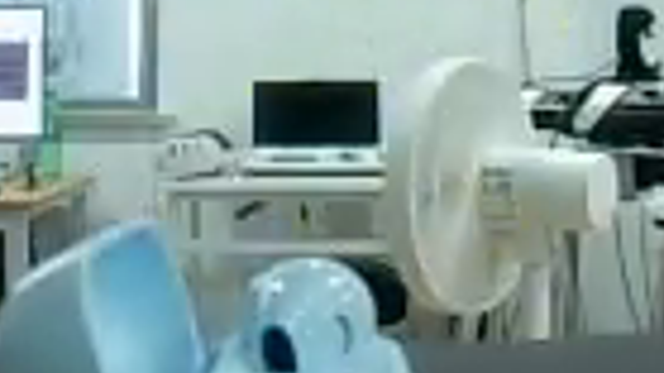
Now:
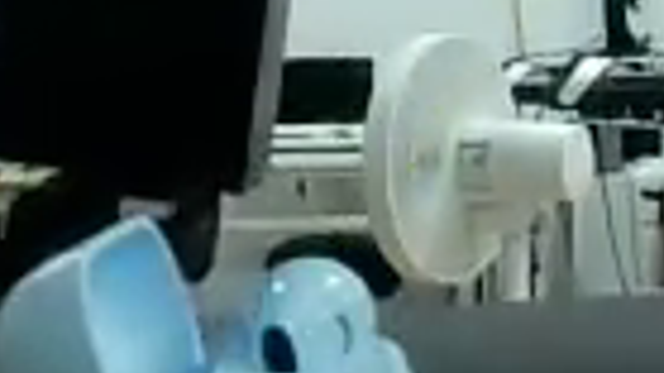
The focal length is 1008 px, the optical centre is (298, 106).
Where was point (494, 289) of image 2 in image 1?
[509, 319]
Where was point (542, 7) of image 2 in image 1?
[550, 32]
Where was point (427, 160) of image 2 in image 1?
[449, 186]
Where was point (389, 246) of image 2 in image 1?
[408, 273]
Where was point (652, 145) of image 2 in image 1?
out of view
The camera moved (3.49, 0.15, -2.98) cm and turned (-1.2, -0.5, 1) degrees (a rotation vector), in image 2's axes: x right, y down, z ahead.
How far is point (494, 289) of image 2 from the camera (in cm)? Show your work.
Match in image 1: (509, 319)
Lens distortion: too large to triangulate
Depth by eye ≈ 127.0 cm
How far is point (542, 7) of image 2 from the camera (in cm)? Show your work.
Match in image 1: (550, 32)
Lens distortion: small
Corrected for the turn = (550, 32) rotated by (1.2, 0.5, -1) degrees = (558, 6)
Parallax in x = 558 - 542 = 16 px
Pixels from centre = 558 - 298 = 260 px
Depth = (focal length × move right - pixels from centre × move ahead) / parallax = (1008 × 3.49 - 260 × (-2.98)) / 16 = (3517.92 - (-774.8)) / 16 = 4292.72 / 16 = 268.3 cm
